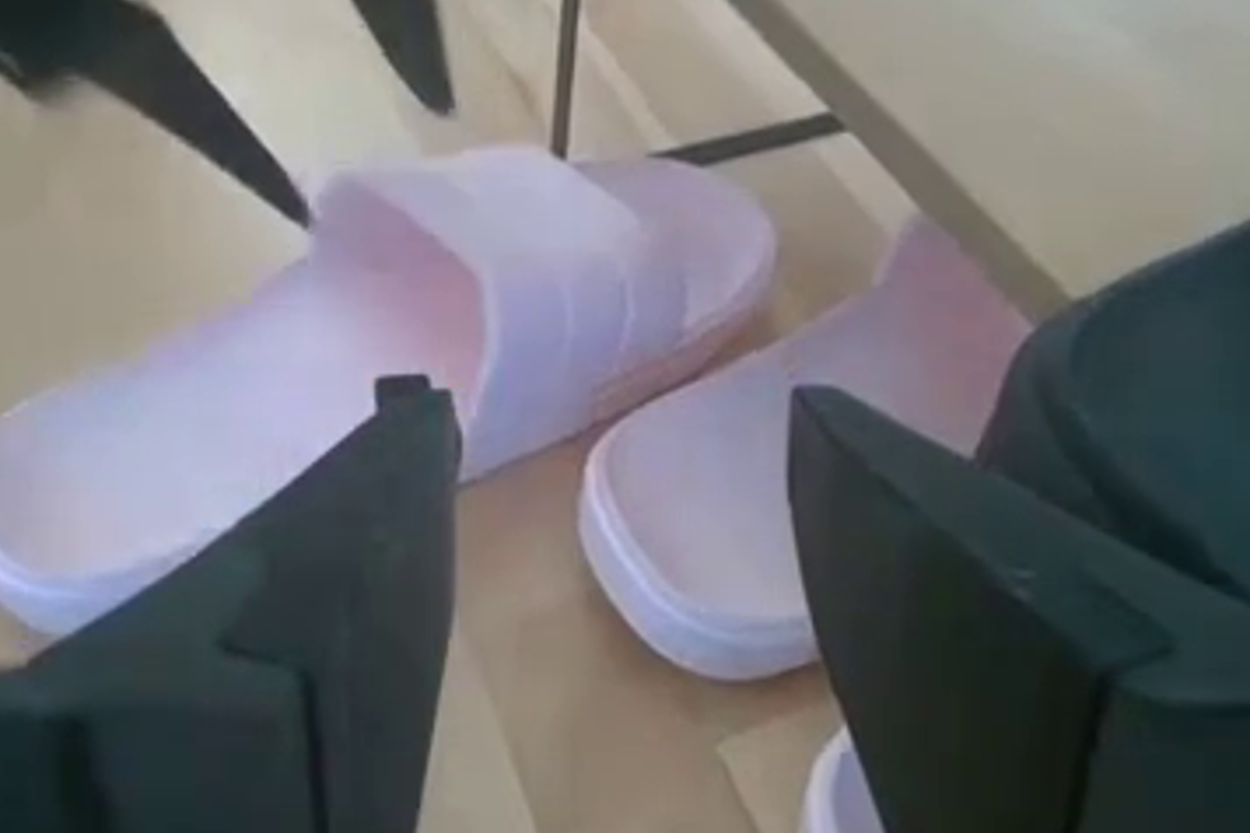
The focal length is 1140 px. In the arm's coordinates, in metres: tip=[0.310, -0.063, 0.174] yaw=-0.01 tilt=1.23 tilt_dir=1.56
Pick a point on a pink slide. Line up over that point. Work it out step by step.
Pink slide: pixel (526, 278)
Going straight down, the gripper lands: below the picture
Error right in the picture ≈ -0.014 m
Error up in the picture ≈ 0.167 m
Picture right, in the arm's axes = (cos(yaw), sin(yaw)) = (cos(-0.01), sin(-0.01)) = (1.000, -0.010)
Picture up, in the arm's axes = (-sin(yaw), cos(yaw)) = (0.010, 1.000)
Move = error right × picture right + error up × picture up = -0.014 × (1.000, -0.010) + 0.167 × (0.010, 1.000) = (-0.012, 0.167) m
Target = tip + move = (0.310, -0.063) + (-0.012, 0.167) = (0.298, 0.104) m
Length of the move = √((-0.012)² + 0.167²) = 0.167 m
Lined up before the move (within 0.02 m)? 0.167 ≥ 0.02, so no
